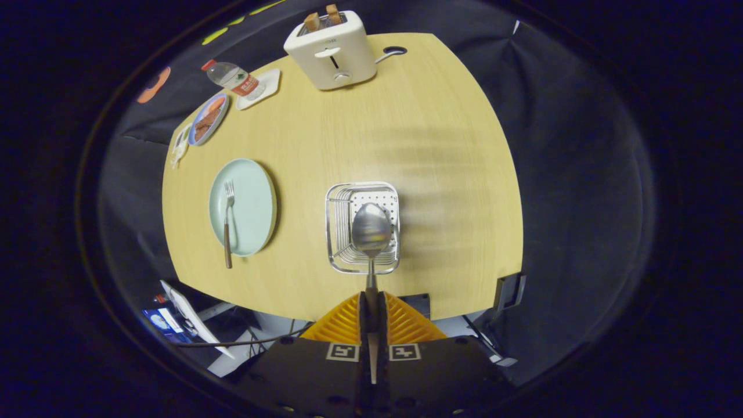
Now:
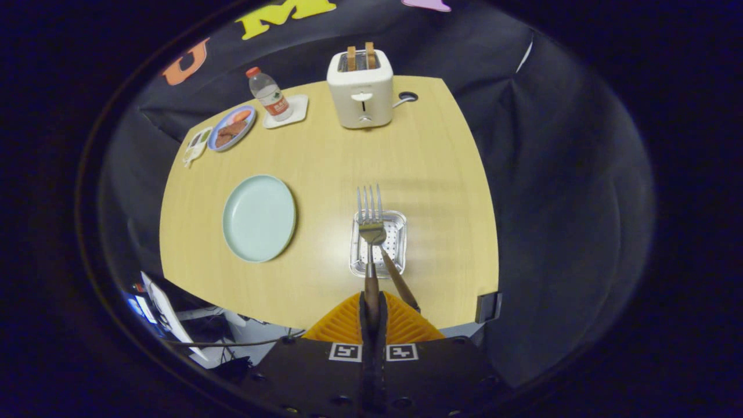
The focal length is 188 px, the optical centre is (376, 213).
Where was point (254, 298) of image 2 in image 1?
[255, 291]
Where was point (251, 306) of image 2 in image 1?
[255, 300]
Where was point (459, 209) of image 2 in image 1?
[472, 172]
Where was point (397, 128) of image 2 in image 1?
[385, 81]
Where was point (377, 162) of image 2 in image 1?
[363, 122]
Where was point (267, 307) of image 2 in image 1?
[269, 301]
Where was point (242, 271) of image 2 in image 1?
[239, 265]
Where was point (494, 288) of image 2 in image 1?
[517, 268]
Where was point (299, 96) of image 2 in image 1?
[271, 71]
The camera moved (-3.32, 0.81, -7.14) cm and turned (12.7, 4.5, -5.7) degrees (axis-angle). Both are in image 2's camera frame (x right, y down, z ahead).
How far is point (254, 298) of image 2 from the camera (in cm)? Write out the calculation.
Match in image 1: (255, 291)
Lens distortion: too large to triangulate
Estimated depth: about 31.3 cm
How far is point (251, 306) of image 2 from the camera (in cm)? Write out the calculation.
Match in image 1: (255, 300)
Lens distortion: too large to triangulate
Estimated depth: about 30.8 cm
